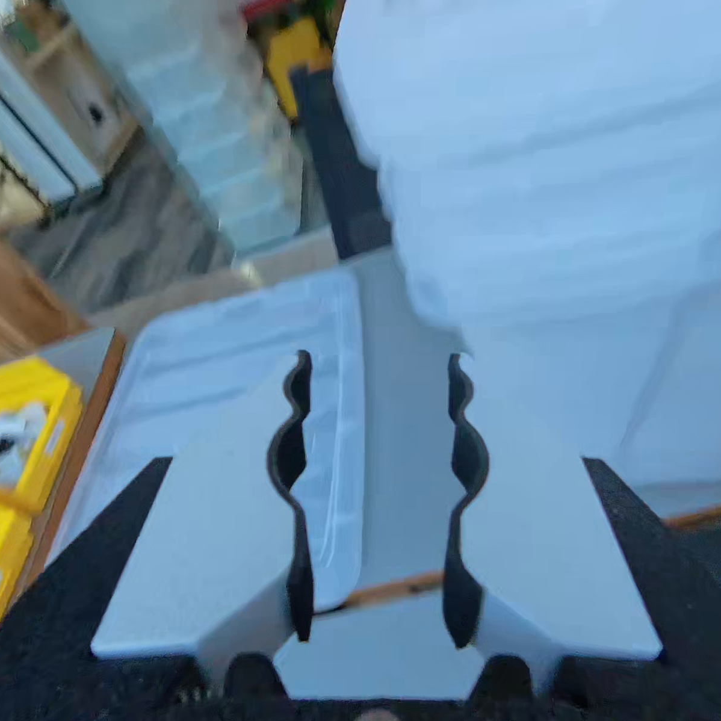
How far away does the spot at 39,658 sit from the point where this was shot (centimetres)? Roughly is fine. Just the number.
6

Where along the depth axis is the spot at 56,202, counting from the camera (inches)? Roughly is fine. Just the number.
166

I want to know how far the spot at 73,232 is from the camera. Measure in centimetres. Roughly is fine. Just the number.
373

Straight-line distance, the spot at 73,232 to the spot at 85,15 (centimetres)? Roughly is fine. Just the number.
214

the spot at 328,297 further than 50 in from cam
no

